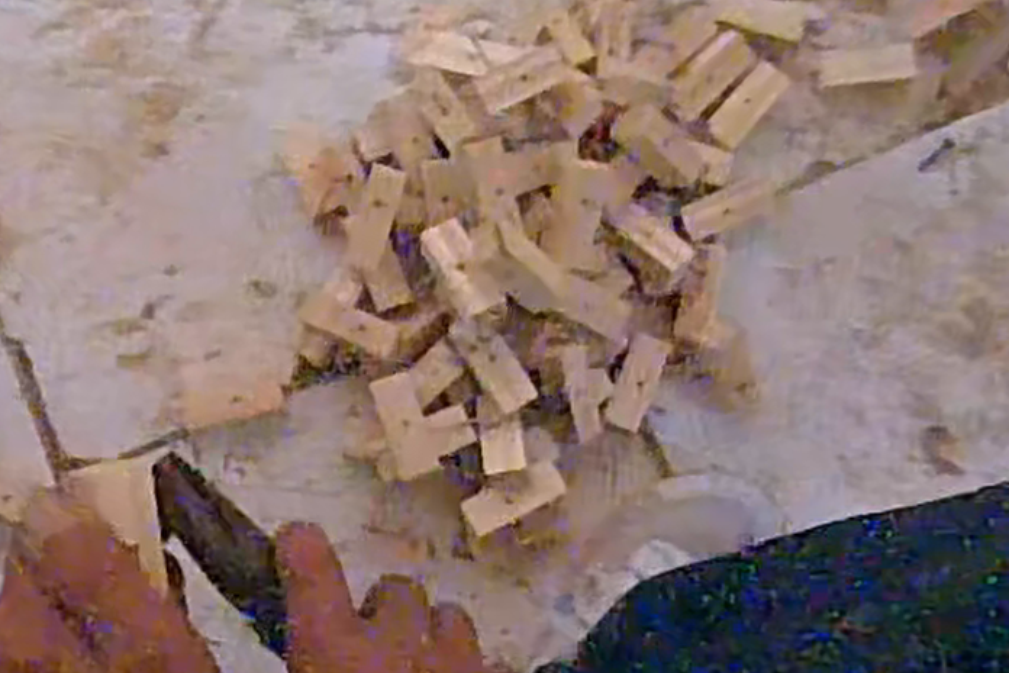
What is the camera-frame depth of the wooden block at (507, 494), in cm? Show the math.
Edges: (463, 520), (563, 477)
Physical span parallel to the image plane ≈ 5.5 cm
Span in pixels = √((563 − 463)² + (520 − 477)²) = 109 px
Focal length ≈ 1150 px
Depth = focal length × physical span / span in pixels = 1150 × 5.5 / 109 = 58.0 cm
